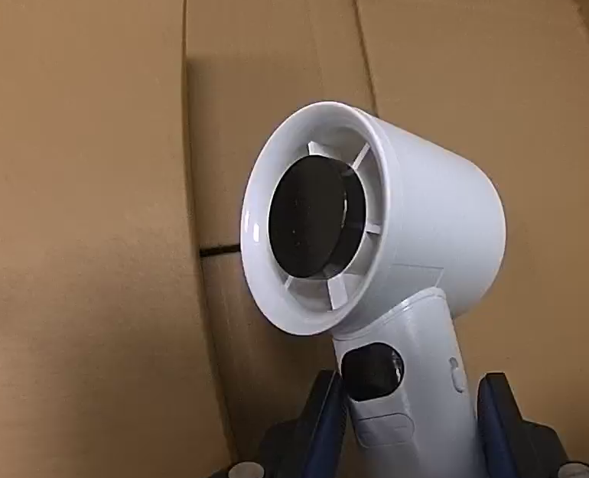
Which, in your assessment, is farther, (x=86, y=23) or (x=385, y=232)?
(x=86, y=23)

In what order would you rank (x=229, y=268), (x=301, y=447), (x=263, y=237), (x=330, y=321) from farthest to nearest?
(x=229, y=268) → (x=263, y=237) → (x=330, y=321) → (x=301, y=447)

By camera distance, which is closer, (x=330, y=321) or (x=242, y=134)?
(x=330, y=321)

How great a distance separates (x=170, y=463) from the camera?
11.2 cm

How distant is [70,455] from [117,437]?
1.5 cm

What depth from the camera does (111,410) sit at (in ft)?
0.37

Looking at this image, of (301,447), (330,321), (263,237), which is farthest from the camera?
(263,237)

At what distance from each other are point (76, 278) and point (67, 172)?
3.1 centimetres

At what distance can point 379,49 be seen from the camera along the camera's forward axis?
0.689 feet

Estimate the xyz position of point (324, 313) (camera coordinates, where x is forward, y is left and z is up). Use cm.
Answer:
(11.7, -0.7, -1.9)

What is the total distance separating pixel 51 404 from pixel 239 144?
122mm

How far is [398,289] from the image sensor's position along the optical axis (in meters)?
0.10

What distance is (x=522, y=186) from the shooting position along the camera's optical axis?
202mm

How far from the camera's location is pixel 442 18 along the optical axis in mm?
221

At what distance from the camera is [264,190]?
13.9 cm

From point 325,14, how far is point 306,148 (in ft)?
0.39

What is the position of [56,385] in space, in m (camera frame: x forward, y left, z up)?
(0.109, 0.065, -0.037)

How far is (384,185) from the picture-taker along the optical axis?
0.10 metres

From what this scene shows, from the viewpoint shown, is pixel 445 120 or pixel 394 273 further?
pixel 445 120

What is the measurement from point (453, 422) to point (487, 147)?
0.15 m

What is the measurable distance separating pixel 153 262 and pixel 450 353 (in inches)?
3.18

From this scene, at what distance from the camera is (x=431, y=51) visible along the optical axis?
8.43 inches

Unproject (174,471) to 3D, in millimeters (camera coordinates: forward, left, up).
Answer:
(111, 35, -60)
